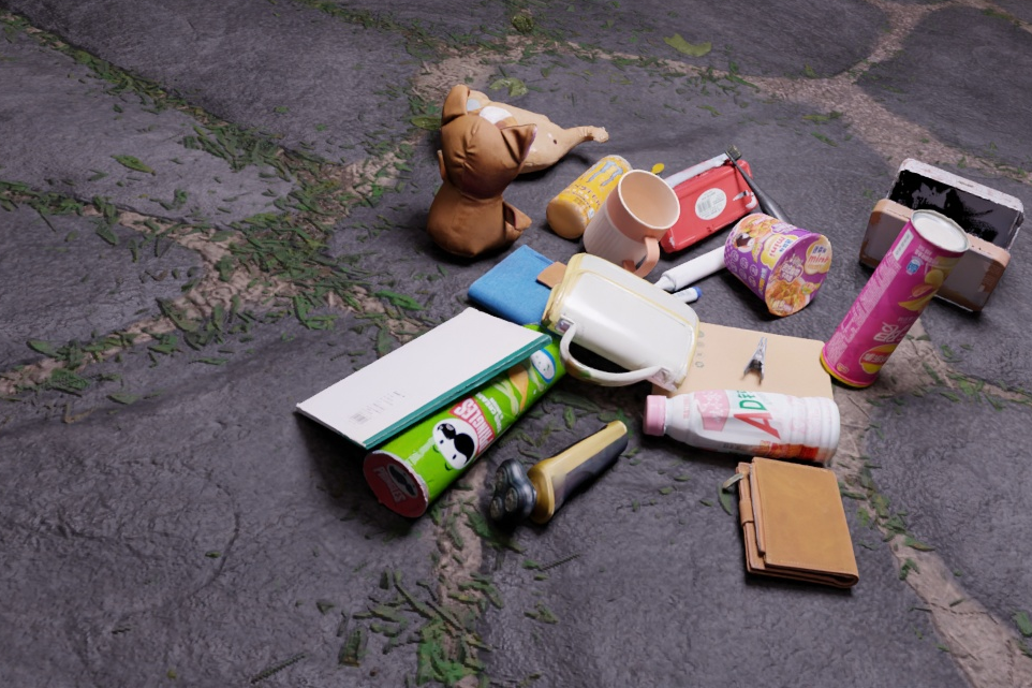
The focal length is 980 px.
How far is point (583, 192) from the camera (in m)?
1.259
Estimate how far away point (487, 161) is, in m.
1.087
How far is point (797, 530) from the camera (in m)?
0.927
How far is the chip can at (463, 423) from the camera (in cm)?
94.8
